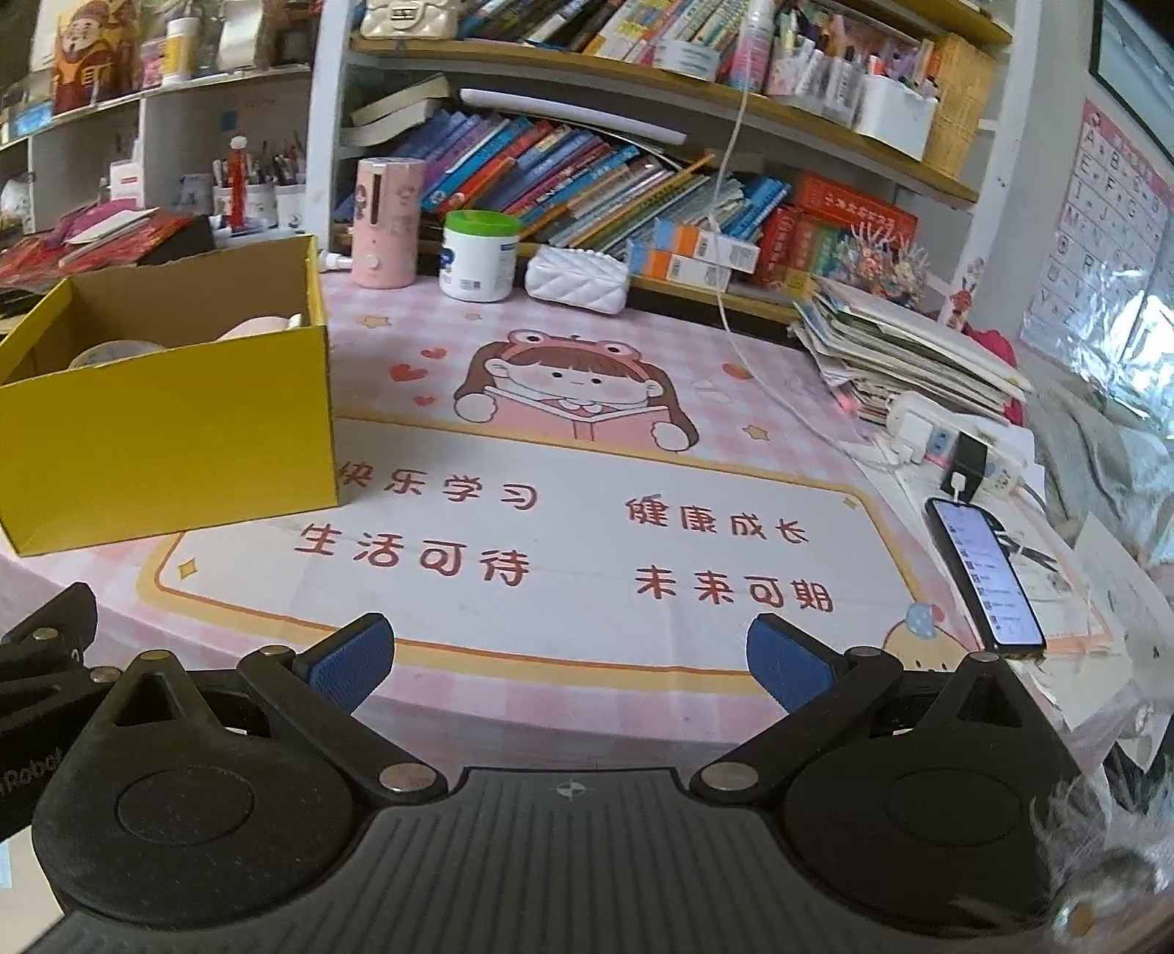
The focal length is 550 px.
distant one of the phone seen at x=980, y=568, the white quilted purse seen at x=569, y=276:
The white quilted purse.
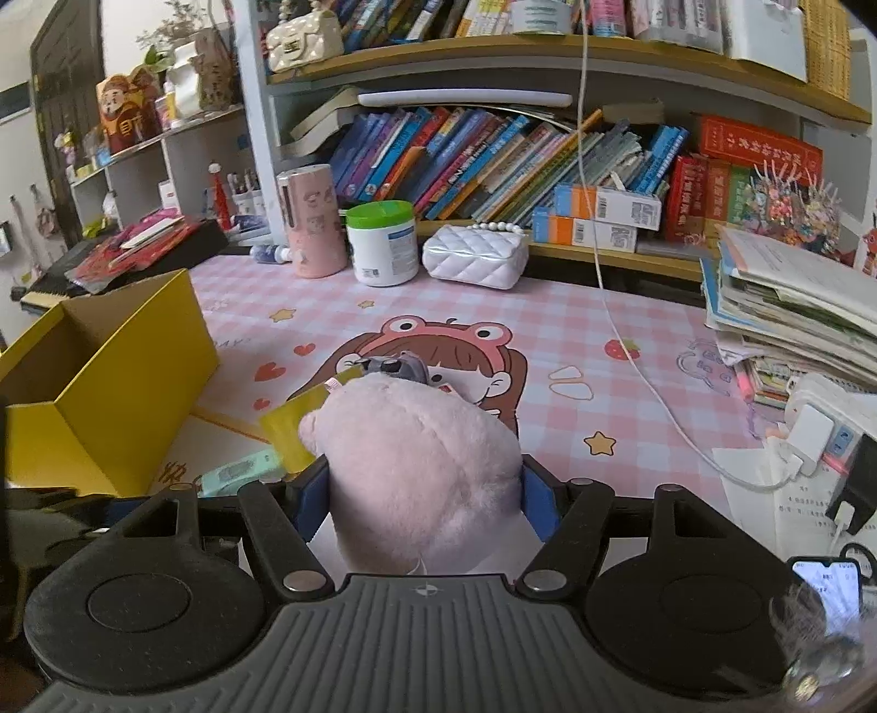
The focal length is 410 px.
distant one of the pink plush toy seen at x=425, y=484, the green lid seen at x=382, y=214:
The green lid.
